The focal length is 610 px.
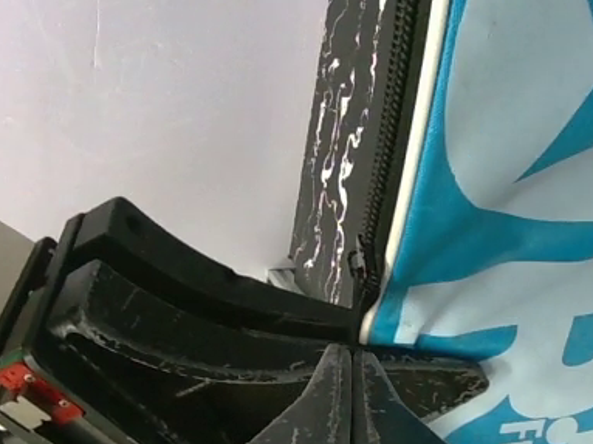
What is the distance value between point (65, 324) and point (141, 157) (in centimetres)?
55.0

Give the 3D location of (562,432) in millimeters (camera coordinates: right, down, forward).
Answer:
(94, 74, 200)

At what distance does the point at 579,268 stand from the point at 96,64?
0.560 metres

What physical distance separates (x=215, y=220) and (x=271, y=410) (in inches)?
22.59

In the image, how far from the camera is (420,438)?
0.086 m

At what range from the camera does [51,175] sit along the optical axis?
647 millimetres

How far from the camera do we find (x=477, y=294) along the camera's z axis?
0.156 m

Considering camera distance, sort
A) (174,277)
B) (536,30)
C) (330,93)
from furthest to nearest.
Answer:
1. (330,93)
2. (174,277)
3. (536,30)

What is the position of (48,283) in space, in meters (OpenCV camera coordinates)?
(-0.061, 0.016, 0.156)

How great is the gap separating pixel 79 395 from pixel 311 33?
0.593 m

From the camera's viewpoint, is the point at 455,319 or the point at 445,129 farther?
the point at 455,319

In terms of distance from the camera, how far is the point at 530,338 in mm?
169

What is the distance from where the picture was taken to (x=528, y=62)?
0.120m

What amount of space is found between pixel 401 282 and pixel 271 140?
22.60 inches

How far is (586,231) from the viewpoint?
0.150m

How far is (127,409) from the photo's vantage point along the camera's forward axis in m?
0.146

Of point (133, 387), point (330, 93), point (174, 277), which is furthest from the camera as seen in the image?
point (330, 93)

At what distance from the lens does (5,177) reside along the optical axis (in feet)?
2.077

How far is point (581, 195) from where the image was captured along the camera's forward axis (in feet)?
0.468

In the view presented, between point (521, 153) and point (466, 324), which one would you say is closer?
point (521, 153)

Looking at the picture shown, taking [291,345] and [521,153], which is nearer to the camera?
[521,153]

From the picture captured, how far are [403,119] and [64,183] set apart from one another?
0.589 metres

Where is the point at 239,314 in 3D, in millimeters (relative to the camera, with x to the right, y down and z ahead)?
(-16, 27, 177)
